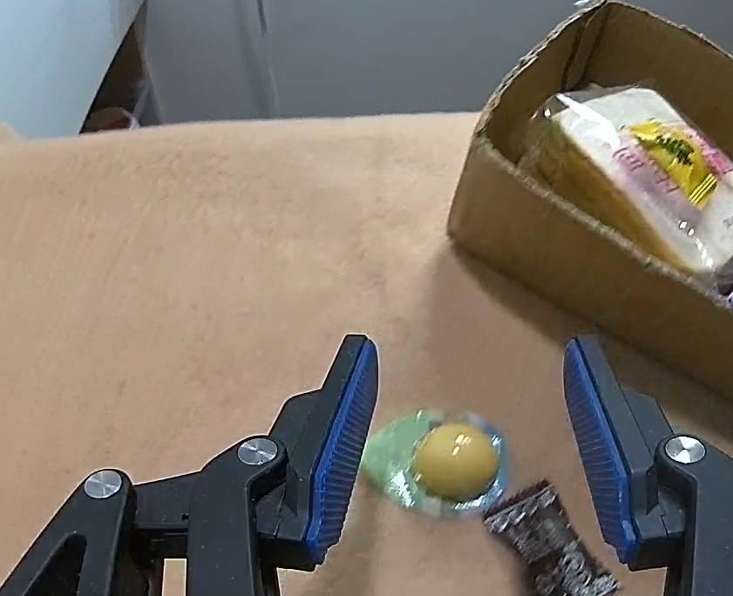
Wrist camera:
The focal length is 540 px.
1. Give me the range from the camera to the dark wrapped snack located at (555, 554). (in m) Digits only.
0.158
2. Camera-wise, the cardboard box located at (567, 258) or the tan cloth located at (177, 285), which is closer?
cardboard box
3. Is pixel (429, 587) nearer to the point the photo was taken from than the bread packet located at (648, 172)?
Yes.
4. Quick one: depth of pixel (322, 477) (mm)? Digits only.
83
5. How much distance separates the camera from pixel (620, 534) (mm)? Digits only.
70
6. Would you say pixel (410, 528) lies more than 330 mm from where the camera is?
No.
